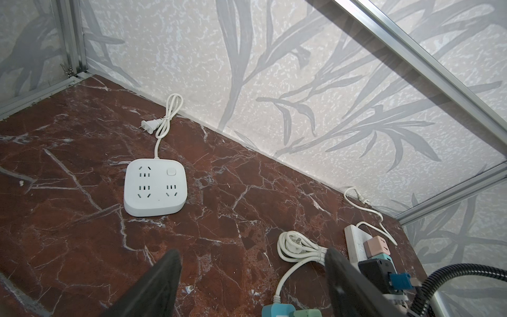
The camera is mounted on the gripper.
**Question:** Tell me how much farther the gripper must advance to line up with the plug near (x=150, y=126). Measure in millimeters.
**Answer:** It's 337 mm.

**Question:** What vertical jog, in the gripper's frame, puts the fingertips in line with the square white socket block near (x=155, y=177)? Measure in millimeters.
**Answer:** Go 87 mm down.

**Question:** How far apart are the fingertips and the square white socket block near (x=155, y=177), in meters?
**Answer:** That's about 0.289 m.

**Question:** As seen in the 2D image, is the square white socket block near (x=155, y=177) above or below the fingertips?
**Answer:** The square white socket block near (x=155, y=177) appears above the fingertips in the 2D image.

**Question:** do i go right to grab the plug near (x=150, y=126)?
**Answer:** no

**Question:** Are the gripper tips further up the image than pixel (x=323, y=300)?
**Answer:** Yes.

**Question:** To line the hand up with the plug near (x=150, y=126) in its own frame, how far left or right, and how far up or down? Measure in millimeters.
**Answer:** Go 230 mm left and 35 mm down.

